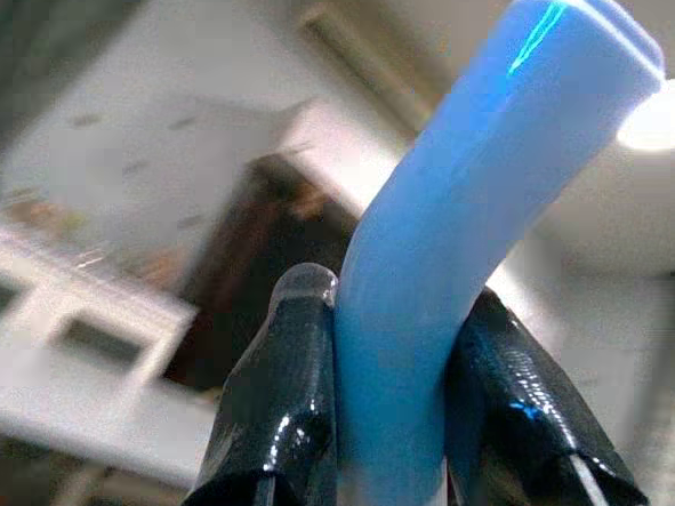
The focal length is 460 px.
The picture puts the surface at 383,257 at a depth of 68 millimeters.
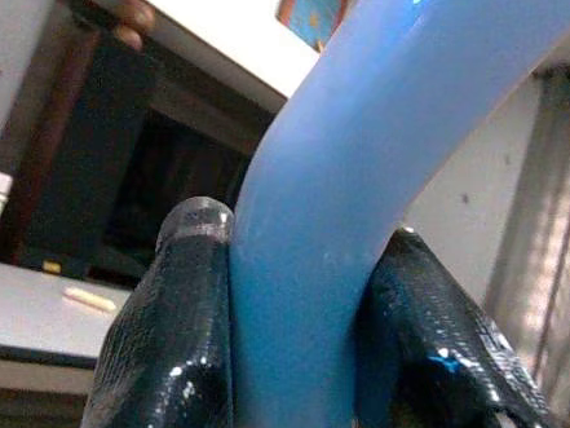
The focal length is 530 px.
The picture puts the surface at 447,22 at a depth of 63 millimeters.
